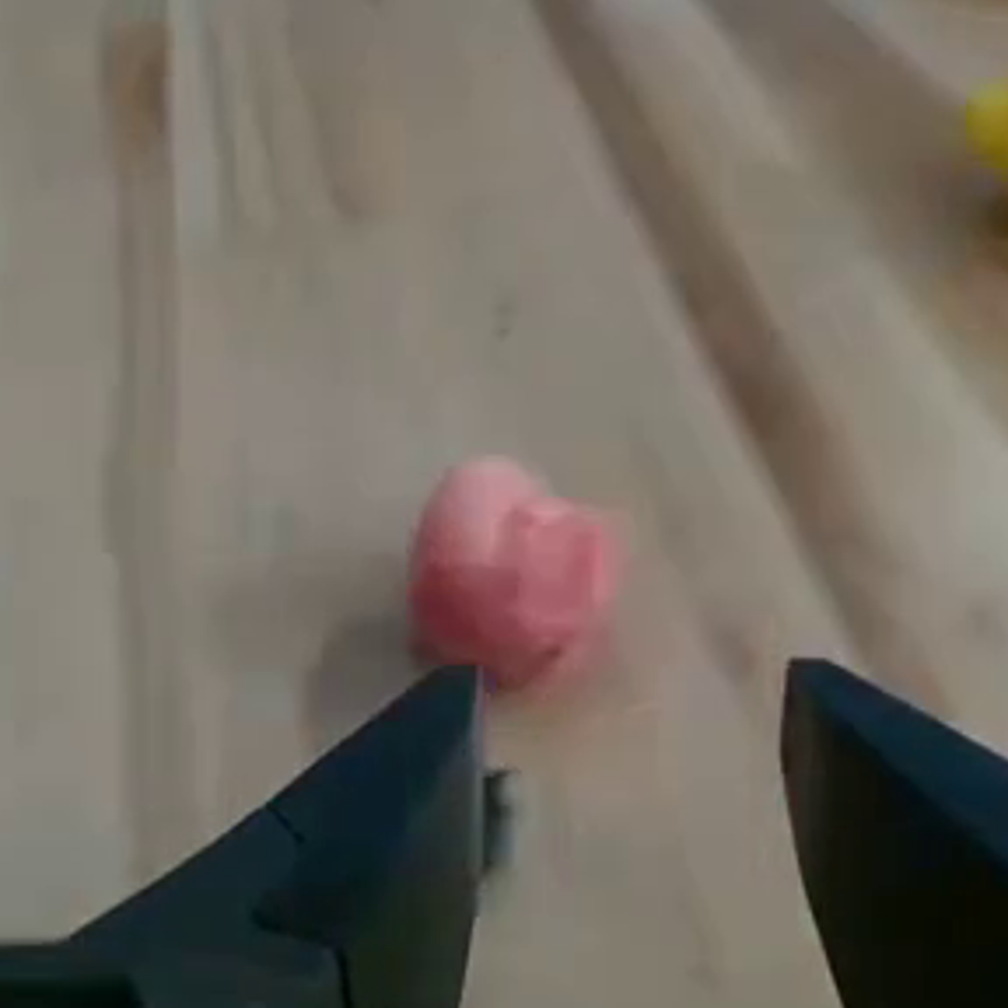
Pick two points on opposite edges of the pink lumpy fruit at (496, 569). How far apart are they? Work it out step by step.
Physical size ≈ 2.5 cm
Edges: (418, 531), (599, 621)
Size in pixels = √((599 - 418)² + (621 - 531)²) = 202 px
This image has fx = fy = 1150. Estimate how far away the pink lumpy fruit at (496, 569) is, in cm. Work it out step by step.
Distance from the camera = focal length × physical size / size in pixels = 1150 × 2.5 / 202 = 14.2 cm
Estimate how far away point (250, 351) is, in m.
0.198
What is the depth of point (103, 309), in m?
0.205
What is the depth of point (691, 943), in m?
0.132
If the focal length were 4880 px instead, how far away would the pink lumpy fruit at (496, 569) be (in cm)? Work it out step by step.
Distance from the camera = focal length × physical size / size in pixels = 4880 × 2.5 / 202 = 60.4 cm
